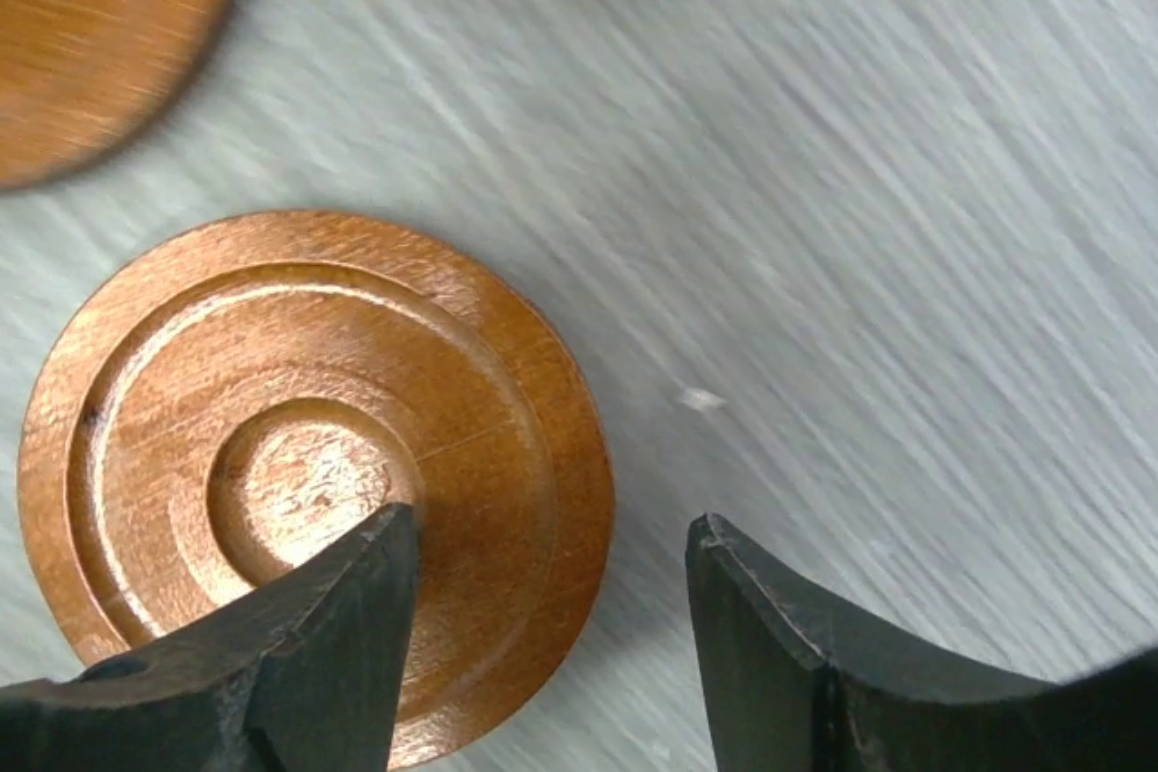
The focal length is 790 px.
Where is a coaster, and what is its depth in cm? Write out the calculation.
Position in the image: (307, 374)
Endpoints: (41, 374), (602, 568)
Size in pixels = sqrt((602 - 41)^2 + (568 - 374)^2) = 594 px
Physical size: about 10.8 cm
Distance = focal length * physical size / size in pixels = 790 * 10.8 / 594 = 14.4 cm
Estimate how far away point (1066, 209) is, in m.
0.15
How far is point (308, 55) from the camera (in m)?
0.14
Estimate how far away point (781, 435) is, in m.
0.15
